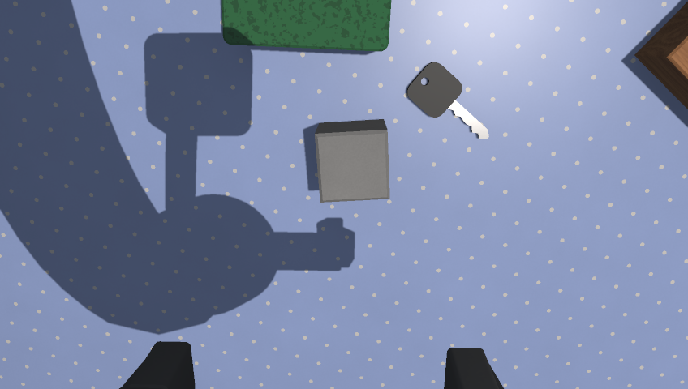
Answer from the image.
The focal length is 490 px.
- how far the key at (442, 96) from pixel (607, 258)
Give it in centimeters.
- I get 13.2 cm.
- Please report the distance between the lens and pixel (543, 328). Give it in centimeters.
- The camera is 28.8 cm from pixel (543, 328).
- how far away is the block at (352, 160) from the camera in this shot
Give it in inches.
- Roughly 8.9 in from the viewpoint.
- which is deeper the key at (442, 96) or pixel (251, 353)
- pixel (251, 353)
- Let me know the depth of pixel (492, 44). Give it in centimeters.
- I'd estimate 24.1 cm.
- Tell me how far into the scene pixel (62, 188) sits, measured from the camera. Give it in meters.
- Somewhere near 0.268 m.
